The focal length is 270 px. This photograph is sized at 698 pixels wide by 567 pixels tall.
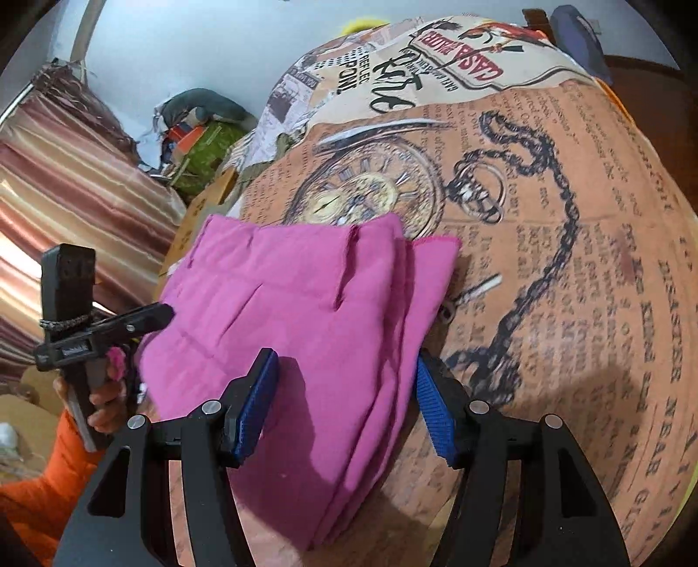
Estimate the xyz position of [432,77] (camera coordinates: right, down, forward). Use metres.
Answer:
(0.114, -0.263, 0.244)

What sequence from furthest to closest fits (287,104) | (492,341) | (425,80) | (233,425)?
(287,104), (425,80), (492,341), (233,425)

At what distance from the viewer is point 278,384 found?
0.114 meters

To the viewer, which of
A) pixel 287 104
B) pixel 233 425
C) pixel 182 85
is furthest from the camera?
pixel 182 85

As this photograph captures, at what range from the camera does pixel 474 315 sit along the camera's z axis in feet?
0.406

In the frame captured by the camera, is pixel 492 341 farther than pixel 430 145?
No

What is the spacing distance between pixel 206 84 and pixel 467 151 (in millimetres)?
1842

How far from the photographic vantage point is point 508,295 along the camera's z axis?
0.392 feet

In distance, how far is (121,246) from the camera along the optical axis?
127.8 centimetres

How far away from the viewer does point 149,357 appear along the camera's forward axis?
0.159 metres

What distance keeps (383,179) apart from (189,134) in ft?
5.474

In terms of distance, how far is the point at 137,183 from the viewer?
4.424 feet

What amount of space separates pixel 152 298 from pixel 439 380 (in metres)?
1.820

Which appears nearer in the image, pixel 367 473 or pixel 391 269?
pixel 367 473

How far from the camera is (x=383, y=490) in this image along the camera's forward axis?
8.8 cm

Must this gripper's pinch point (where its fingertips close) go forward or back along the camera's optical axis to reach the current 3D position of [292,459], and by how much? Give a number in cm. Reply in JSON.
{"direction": "back", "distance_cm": 3.8}

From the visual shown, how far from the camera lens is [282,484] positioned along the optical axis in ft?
0.277

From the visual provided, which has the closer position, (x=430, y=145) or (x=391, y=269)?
(x=391, y=269)

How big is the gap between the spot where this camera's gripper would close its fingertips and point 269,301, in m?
0.055

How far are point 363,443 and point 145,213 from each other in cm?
194.9

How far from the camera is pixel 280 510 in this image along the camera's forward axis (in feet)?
0.256

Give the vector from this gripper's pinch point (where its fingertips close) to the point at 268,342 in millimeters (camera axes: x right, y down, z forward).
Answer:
(-38, -9, 4)

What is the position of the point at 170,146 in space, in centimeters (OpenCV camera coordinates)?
(-111.7, -93.8, 132.3)

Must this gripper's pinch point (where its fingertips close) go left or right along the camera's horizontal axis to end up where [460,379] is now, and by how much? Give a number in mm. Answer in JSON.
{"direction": "right", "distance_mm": 53}

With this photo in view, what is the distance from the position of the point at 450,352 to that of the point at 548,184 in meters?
0.128

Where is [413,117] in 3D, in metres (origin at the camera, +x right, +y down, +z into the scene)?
(0.066, -0.156, 0.202)

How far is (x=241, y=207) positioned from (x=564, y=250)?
0.308 m
